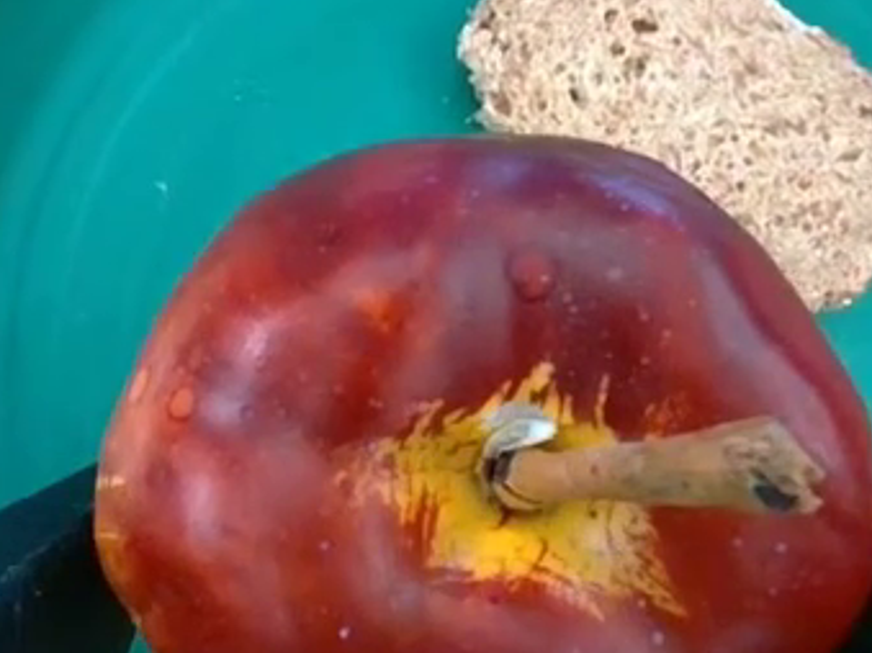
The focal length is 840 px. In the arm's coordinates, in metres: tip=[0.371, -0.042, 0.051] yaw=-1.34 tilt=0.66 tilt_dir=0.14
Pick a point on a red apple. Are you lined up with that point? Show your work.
Red apple: at (487, 466)
Going straight down, the gripper lands at: (442, 477)
Error right in the picture ≈ -0.001 m
Error up in the picture ≈ -0.003 m
Picture right, in the arm's axes = (cos(yaw), sin(yaw)) = (cos(-1.34), sin(-1.34)) = (0.229, -0.973)
Picture up, in the arm's axes = (-sin(yaw), cos(yaw)) = (0.973, 0.229)
Move = error right × picture right + error up × picture up = -0.001 × (0.229, -0.973) + (-0.003) × (0.973, 0.229) = (-0.003, 0.000) m
New position = tip + move = (0.371, -0.042) + (-0.003, 0.000) = (0.368, -0.042) m
Length of the move = √((-0.003)² + 0.000²) = 0.003 m
Lined up (within 0.02 m)? 0.003 < 0.02, so yes
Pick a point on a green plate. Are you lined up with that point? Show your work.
Green plate: at (50, 168)
Going straight down, the gripper lands at: (442, 477)
Error right in the picture ≈ -0.070 m
Error up in the picture ≈ 0.065 m
Picture right, in the arm's axes = (cos(yaw), sin(yaw)) = (cos(-1.34), sin(-1.34)) = (0.229, -0.973)
Picture up, in the arm's axes = (-sin(yaw), cos(yaw)) = (0.973, 0.229)
Move = error right × picture right + error up × picture up = -0.070 × (0.229, -0.973) + 0.065 × (0.973, 0.229) = (0.047, 0.083) m
New position = tip + move = (0.371, -0.042) + (0.047, 0.083) = (0.418, 0.041) m
Length of the move = √(0.047² + 0.083²) = 0.095 m
Lined up (within 0.02 m)? 0.095 ≥ 0.02, so no
